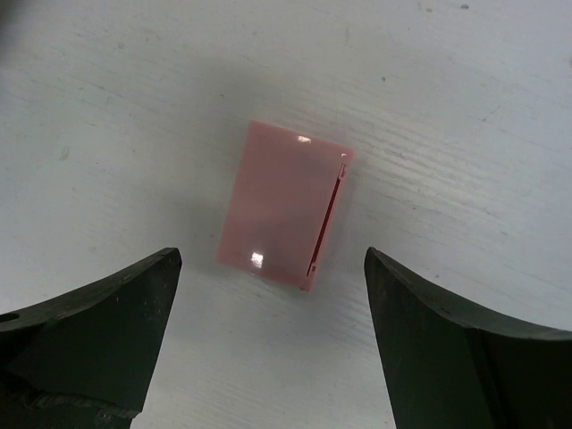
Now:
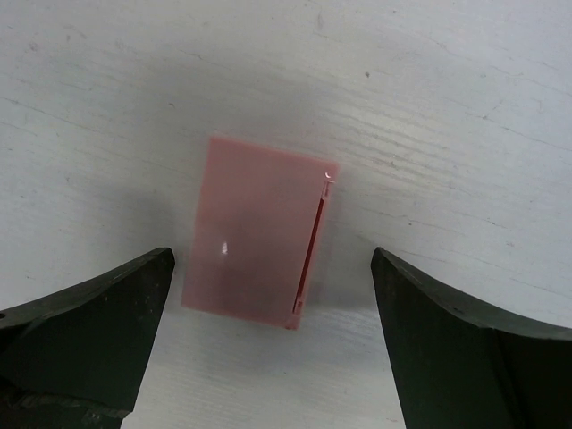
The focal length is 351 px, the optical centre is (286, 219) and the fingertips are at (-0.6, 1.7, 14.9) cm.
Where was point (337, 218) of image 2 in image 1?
[350, 198]
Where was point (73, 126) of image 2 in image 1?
[143, 109]
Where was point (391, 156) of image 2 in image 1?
[400, 148]
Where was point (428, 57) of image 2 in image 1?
[436, 67]
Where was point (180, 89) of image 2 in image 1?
[229, 83]
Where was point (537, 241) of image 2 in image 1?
[529, 232]
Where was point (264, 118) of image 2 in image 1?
[296, 109]
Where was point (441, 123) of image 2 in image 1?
[445, 123]
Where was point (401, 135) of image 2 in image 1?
[410, 131]
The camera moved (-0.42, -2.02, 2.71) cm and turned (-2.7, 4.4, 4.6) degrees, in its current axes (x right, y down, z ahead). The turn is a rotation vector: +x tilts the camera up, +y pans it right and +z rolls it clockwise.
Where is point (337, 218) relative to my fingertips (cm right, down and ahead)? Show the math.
In image 1: (350, 198)
Lens distortion: small
With the camera's turn undone = (350, 198) rotated by (2.7, -4.4, -4.6) degrees = (320, 178)
Disparity in y = 178 - 218 = -40 px
Pixels from centre = 178 - 219 = -41 px
Depth = (focal length * move down - pixels from centre * move ahead) / disparity = (351 * (-2.02) - (-41) * 2.71) / (-40) = (-709.02 - (-111.11)) / (-40) = -597.91 / (-40) = 14.9 cm
Right of the camera = (x - centre x) * depth / focal length = (337 - 286) * 14.9 / 351 = 2.2 cm
Down from the camera = (y - centre y) * depth / focal length = (218 - 219) * 14.9 / 351 = 0.0 cm
From the fingertips = (right, down, depth) - fingertips = (2.2, 0.0, 14.9) - (-0.6, 1.7, 14.9) = (2.8, -1.7, 0.0) cm
Between the fingers? maybe
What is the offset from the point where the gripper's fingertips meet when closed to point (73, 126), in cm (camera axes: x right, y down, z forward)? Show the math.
In image 1: (143, 109)
Lens distortion: small
With the camera's turn undone = (143, 109) rotated by (2.7, -4.4, -4.6) degrees = (98, 100)
Disparity in y = 100 - 126 = -26 px
Pixels from centre = 100 - 219 = -119 px
Depth = (focal length * move down - pixels from centre * move ahead) / disparity = (351 * (-2.02) - (-119) * 2.71) / (-26) = (-709.02 - (-322.49)) / (-26) = -386.53 / (-26) = 14.9 cm
Right of the camera = (x - centre x) * depth / focal length = (73 - 286) * 14.9 / 351 = -9.0 cm
Down from the camera = (y - centre y) * depth / focal length = (126 - 219) * 14.9 / 351 = -3.9 cm
From the fingertips = (right, down, depth) - fingertips = (-9.0, -3.9, 14.9) - (-0.6, 1.7, 14.9) = (-8.4, -5.6, 0.0) cm
Between the fingers? no
